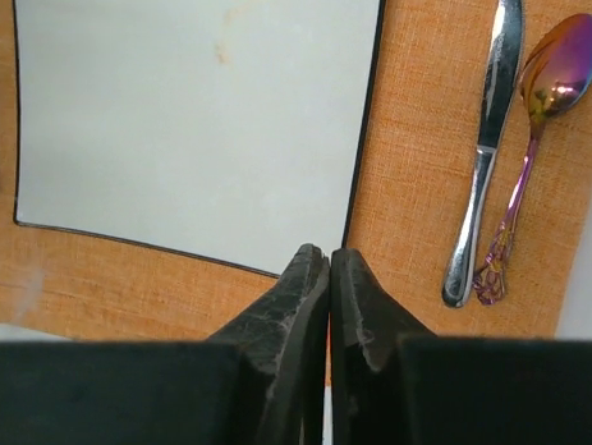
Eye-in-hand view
Looking at this photo, what's the depth of the silver knife? No need to be exact. Answer in a sentence.
The camera is 263 mm from the silver knife.
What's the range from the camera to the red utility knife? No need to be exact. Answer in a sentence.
No red utility knife in view, so I can't say.
how far apart the surface at (x=423, y=289) and the surface at (x=407, y=159)
No need to be exact. Tell me briefly.
Around 81 mm, point to point.
